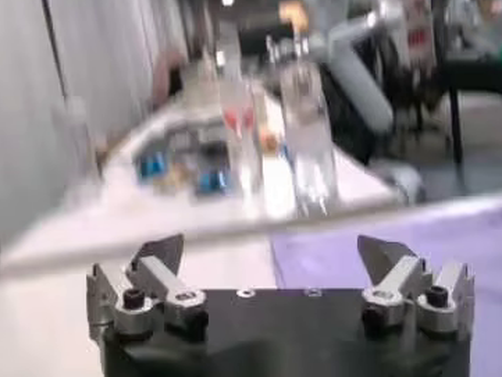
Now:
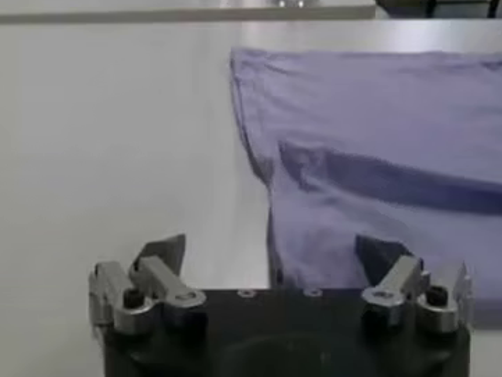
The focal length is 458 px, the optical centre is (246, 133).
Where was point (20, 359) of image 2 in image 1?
out of view
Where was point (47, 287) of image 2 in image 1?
out of view
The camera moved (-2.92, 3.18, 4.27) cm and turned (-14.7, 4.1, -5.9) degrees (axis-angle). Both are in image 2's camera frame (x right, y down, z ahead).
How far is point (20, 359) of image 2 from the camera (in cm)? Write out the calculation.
In image 1: out of view, so can't triangulate
Depth ≈ 18.9 cm
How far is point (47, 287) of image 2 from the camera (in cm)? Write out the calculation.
In image 1: out of view, so can't triangulate
Depth ≈ 22.1 cm
